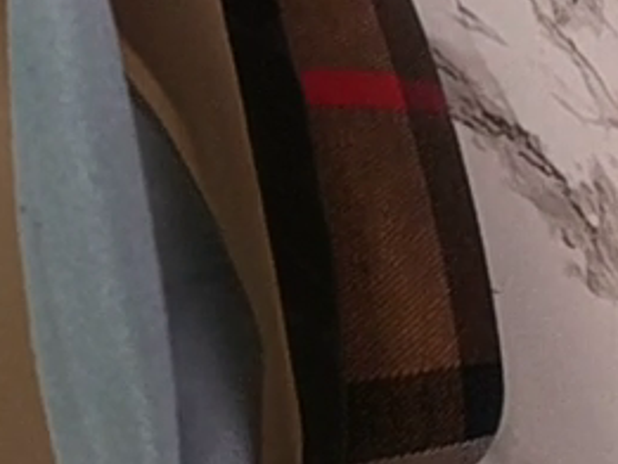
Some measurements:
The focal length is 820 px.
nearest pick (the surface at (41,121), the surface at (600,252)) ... The surface at (41,121)
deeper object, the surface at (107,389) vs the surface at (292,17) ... The surface at (292,17)
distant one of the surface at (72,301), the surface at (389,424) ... The surface at (389,424)
